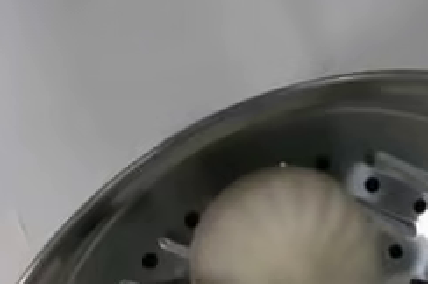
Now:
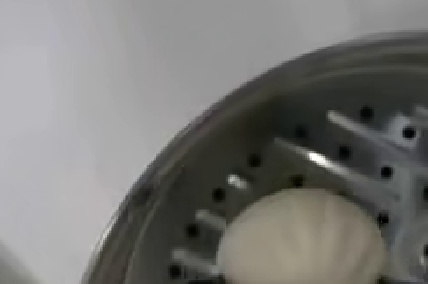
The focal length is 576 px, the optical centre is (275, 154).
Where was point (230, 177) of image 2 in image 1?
[163, 242]
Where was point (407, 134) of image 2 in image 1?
[370, 186]
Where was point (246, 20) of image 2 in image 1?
[188, 53]
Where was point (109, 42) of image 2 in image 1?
[32, 79]
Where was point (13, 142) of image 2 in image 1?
out of view
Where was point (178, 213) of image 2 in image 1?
out of view
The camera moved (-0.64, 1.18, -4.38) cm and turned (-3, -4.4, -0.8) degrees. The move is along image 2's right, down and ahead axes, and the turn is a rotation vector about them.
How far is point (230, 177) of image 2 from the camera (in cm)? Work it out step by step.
In image 1: (163, 242)
Lens distortion: small
With the camera's turn undone = (163, 242) rotated by (3, 4.4, 0.8) degrees = (208, 209)
Shift in y = 209 - 177 = 32 px
Pixels from centre = 209 - 154 = 55 px
Depth = (focal length · move down - pixels from centre · move ahead) / shift = (576 · 1.18 - 55 · (-4.38)) / 32 = (679.68 - (-240.9)) / 32 = 920.58 / 32 = 28.8 cm
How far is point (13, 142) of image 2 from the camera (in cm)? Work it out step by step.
In image 1: out of view, so can't triangulate
Estimated depth ≈ 43.2 cm
